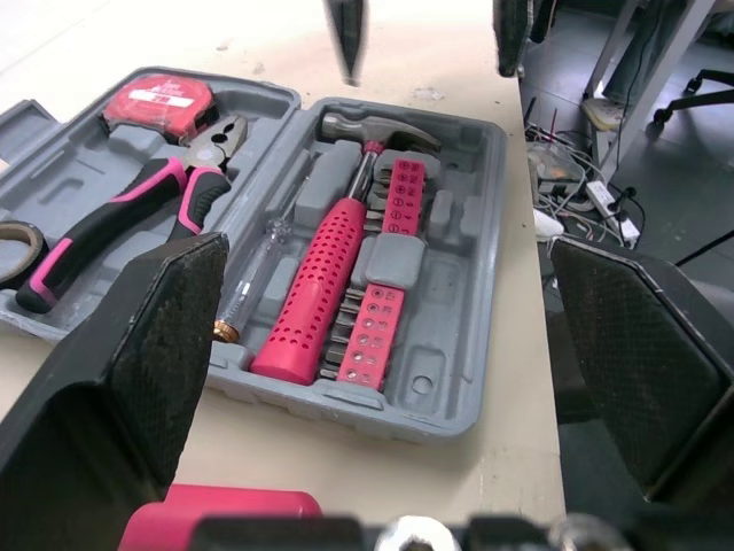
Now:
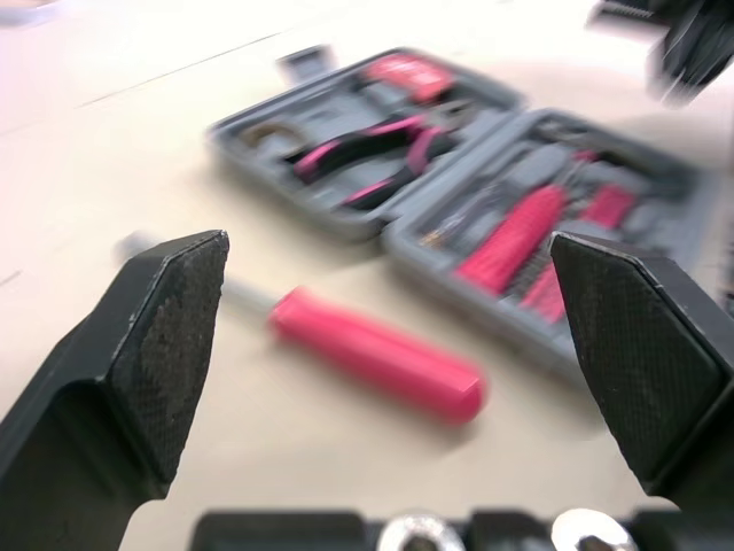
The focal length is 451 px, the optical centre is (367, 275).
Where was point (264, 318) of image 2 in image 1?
hidden
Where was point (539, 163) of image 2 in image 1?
[327, 174]
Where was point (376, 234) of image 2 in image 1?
hidden
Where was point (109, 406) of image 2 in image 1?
on the gripper
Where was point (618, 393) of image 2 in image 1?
on the gripper
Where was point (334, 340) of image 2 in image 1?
hidden
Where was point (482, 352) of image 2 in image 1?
[315, 446]
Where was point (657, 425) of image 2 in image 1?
on the gripper
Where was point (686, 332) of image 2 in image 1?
on the gripper
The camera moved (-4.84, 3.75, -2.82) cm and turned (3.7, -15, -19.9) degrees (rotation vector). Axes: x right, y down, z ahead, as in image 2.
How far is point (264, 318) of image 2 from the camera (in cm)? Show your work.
In image 1: hidden, so can't triangulate
Depth ~ 20.1 cm
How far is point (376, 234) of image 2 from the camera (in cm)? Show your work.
In image 1: hidden, so can't triangulate
Depth ~ 24.0 cm
